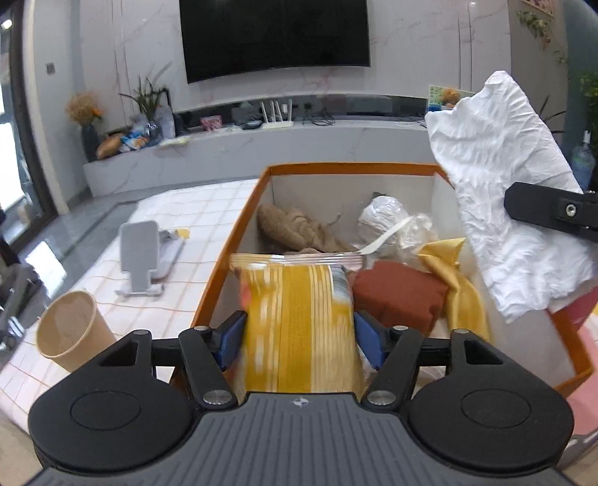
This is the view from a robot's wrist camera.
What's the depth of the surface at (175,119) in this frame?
1.70 m
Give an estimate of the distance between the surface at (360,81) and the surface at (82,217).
2.09 m
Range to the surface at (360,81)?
1.52 m
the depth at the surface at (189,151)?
1.60 m
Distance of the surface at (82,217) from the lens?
1.50 m
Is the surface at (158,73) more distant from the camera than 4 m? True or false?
false
